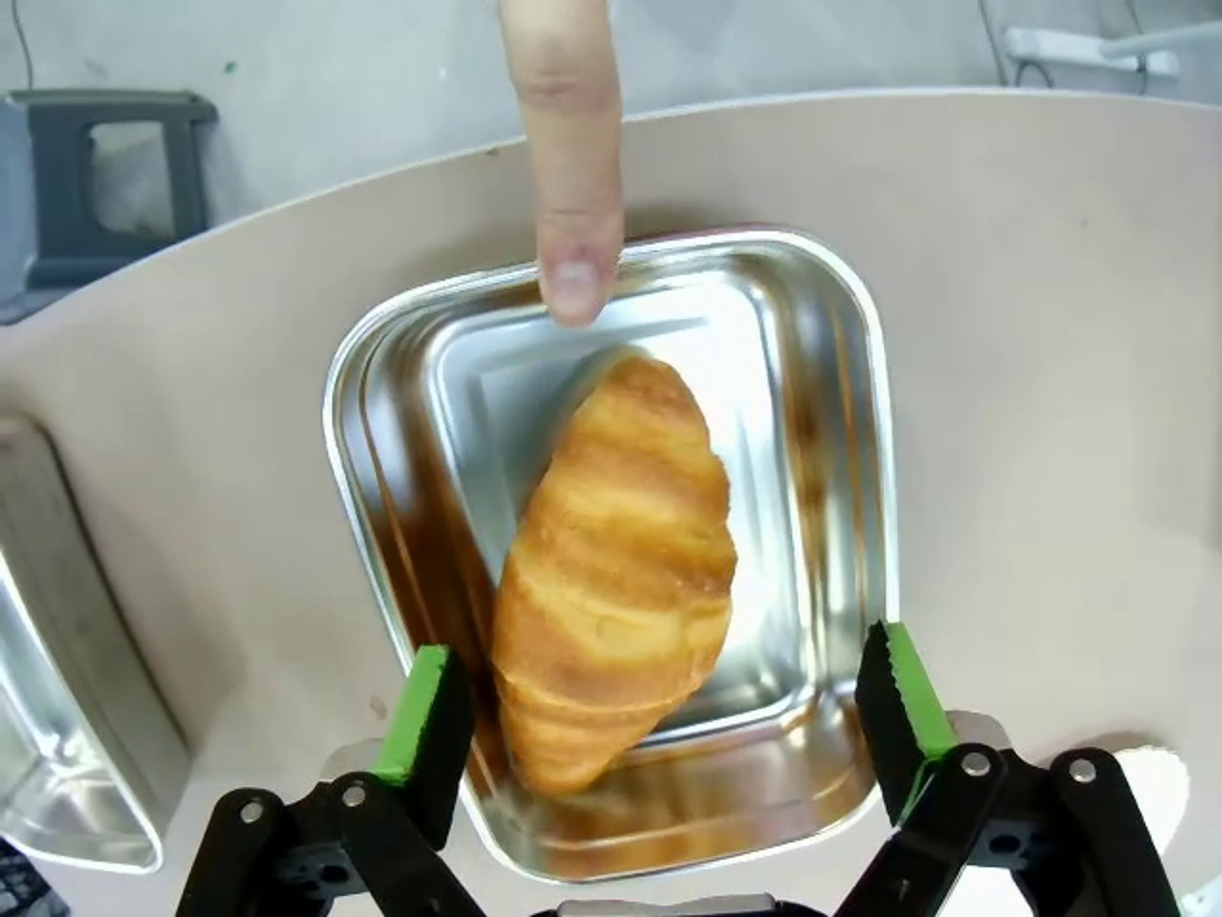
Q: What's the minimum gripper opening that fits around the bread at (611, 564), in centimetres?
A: ~6.3 centimetres
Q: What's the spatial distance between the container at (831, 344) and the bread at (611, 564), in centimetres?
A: ~7.8 centimetres
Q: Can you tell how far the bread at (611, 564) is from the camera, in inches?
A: ~6.8 inches
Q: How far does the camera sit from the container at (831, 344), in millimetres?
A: ~166 millimetres
